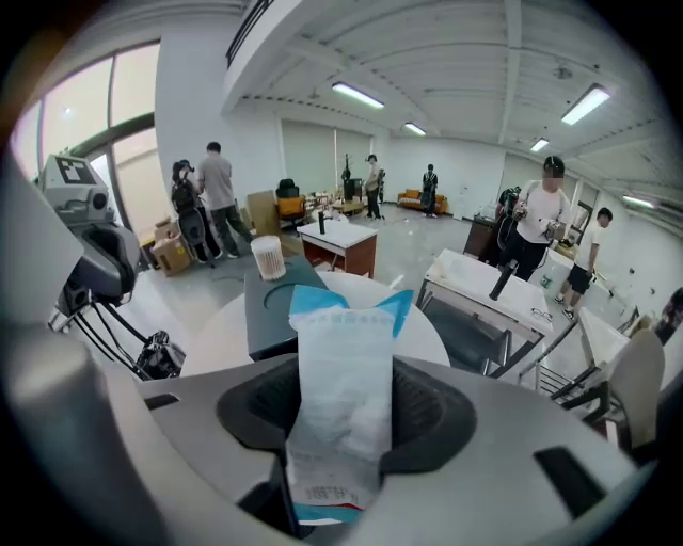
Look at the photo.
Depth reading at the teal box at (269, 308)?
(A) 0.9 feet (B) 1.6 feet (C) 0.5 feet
A
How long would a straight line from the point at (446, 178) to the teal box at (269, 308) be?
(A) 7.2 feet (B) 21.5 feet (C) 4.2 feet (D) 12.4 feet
B
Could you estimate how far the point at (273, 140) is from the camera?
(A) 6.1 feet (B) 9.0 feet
B
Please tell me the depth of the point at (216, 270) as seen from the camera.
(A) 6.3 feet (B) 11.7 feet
A
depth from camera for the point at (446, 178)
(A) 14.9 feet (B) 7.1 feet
A
